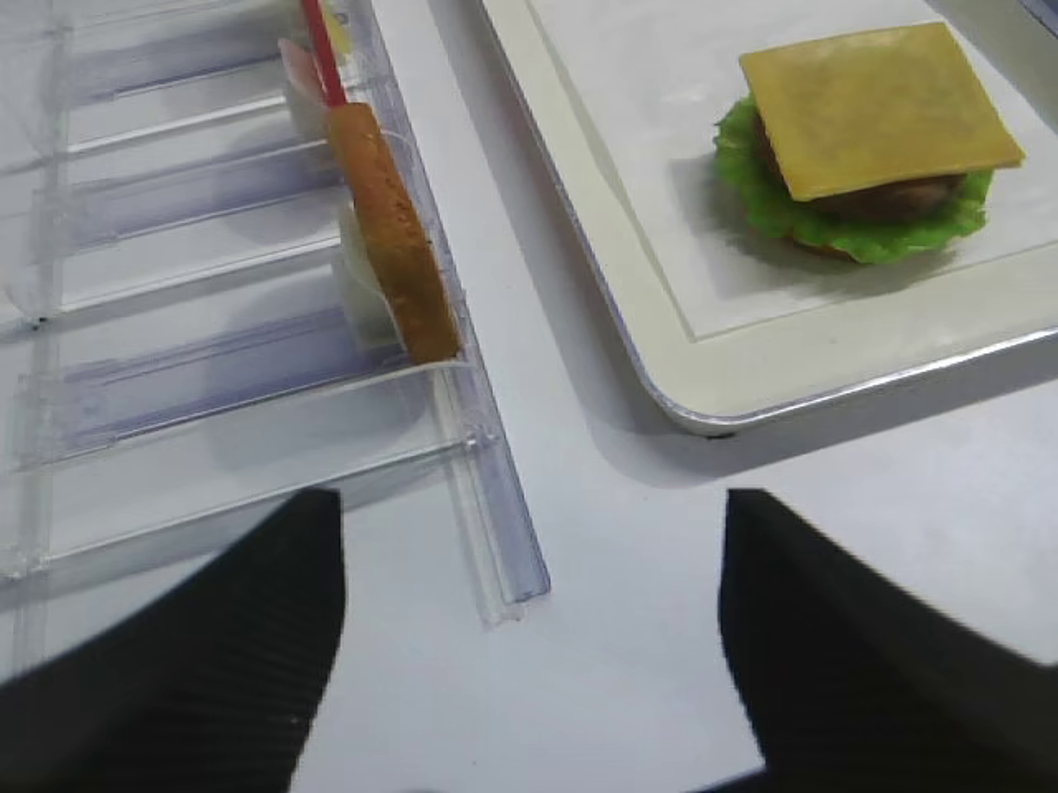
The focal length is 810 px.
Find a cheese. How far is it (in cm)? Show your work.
Position in the image: (872, 108)
Edge pixels: (767, 127), (984, 91)
Span in the image = √((984 - 767)² + (127 - 91)²) = 220 px
Physical span ≈ 9.0 cm
Distance from the camera = focal length · physical span / span in the image = 810 · 9.0 / 220 = 33.1 cm
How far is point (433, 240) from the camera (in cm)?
36.8
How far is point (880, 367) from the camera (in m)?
0.319
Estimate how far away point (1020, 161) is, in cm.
31.5
